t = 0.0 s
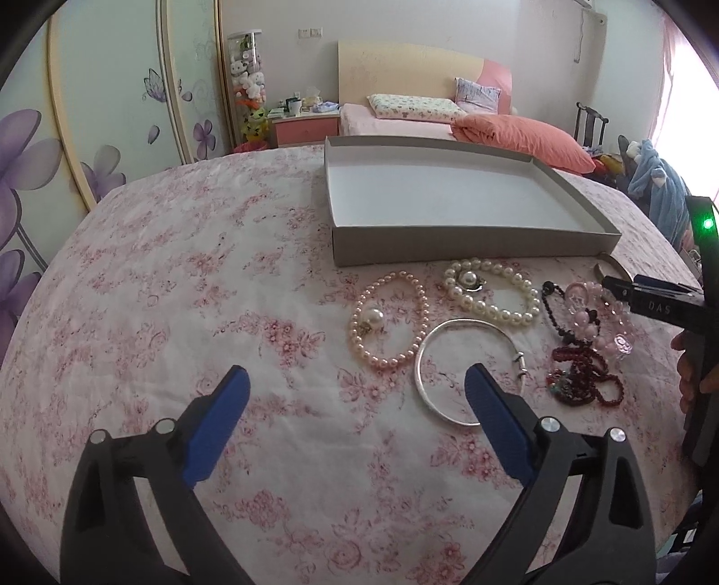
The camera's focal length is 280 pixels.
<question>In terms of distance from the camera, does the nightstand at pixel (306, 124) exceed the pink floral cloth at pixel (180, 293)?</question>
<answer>yes</answer>
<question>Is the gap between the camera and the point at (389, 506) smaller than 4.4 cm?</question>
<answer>no</answer>
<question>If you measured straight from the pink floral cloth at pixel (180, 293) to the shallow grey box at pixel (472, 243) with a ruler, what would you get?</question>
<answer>22.7 cm</answer>
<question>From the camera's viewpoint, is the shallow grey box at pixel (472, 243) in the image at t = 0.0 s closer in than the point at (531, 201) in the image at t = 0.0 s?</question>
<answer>yes</answer>
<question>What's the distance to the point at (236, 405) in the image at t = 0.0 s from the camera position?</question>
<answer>9.4 cm</answer>
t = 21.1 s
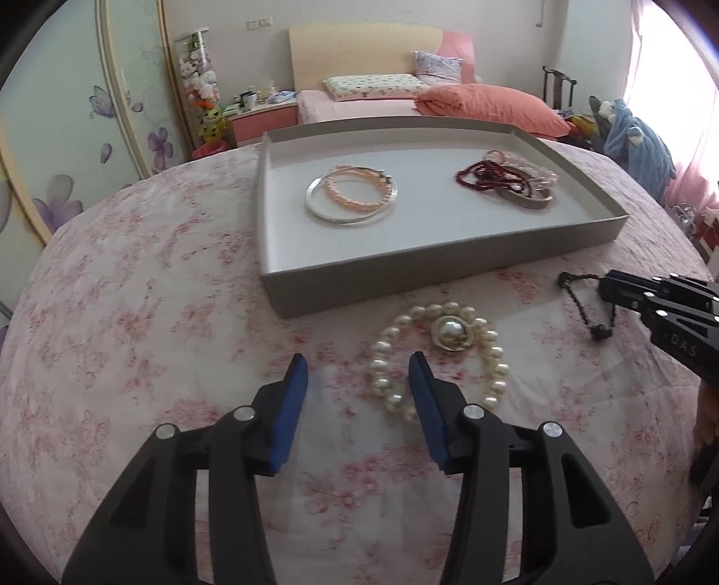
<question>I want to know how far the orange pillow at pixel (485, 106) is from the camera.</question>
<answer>90.0 cm</answer>
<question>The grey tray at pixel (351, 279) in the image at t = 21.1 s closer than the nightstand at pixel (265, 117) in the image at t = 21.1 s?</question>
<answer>yes</answer>
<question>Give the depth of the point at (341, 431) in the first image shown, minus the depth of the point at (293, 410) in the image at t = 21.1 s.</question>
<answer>3.6 cm</answer>
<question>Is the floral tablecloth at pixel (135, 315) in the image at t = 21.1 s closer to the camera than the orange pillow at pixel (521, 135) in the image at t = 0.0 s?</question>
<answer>yes</answer>
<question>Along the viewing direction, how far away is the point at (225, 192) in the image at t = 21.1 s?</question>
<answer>23.0 cm</answer>
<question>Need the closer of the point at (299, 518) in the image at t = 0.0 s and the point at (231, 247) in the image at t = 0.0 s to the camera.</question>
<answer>the point at (299, 518) in the image at t = 0.0 s</answer>
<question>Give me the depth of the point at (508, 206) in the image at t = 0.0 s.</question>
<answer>27.4 cm</answer>
